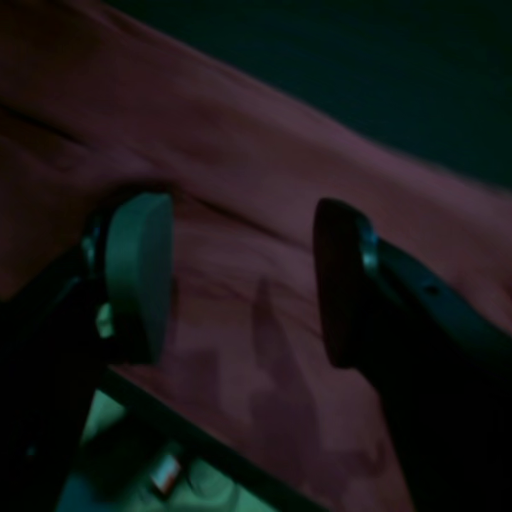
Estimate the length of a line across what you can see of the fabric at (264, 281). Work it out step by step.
Physical span ≈ 19.1 cm
Edges: (199, 424), (336, 123)
Span in pixels = √((336 - 199)² + (424 - 123)²) = 331 px
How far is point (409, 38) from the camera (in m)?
0.233
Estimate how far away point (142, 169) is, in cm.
24.5
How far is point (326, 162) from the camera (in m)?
0.225
